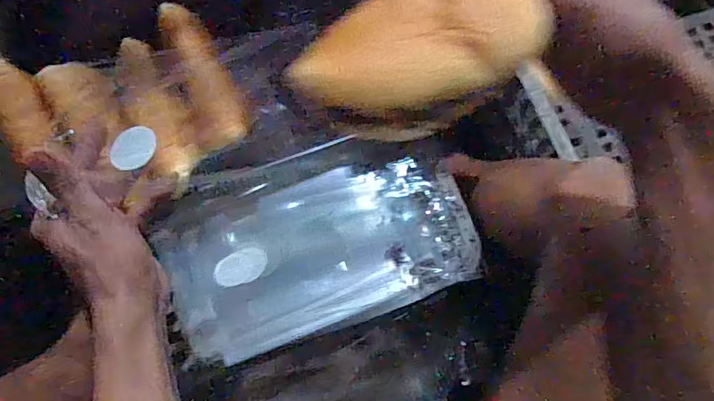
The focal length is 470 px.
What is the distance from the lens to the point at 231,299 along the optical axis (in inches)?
18.79

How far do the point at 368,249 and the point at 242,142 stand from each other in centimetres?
16.7

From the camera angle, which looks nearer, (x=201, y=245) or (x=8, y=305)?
(x=201, y=245)

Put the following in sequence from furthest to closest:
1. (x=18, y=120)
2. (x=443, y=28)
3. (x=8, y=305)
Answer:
1. (x=8, y=305)
2. (x=18, y=120)
3. (x=443, y=28)

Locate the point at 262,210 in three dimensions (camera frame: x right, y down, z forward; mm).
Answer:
(-97, 10, 486)

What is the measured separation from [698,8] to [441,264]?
0.575m

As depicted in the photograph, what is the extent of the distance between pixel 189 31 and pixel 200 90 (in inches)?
2.24

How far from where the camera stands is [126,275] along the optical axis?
30.3cm

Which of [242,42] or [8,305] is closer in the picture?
[242,42]

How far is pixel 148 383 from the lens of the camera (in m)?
0.290

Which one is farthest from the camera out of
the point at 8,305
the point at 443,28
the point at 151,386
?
the point at 8,305

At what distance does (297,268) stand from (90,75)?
26.9 cm

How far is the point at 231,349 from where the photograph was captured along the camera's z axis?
47.4 cm

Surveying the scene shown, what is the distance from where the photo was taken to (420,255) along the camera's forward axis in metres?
0.487

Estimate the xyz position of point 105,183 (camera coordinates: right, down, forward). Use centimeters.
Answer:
(-16.9, -1.2, 31.9)

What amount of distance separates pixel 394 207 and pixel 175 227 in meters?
0.215

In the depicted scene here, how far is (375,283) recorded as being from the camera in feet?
1.594

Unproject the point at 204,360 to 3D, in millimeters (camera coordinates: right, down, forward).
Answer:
(-149, 156, 464)

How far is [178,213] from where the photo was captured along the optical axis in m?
0.451

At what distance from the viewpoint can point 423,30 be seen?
0.225 meters

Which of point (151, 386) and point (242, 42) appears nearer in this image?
point (151, 386)

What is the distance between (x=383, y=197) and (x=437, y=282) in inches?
4.04

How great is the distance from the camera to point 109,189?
1.050 feet
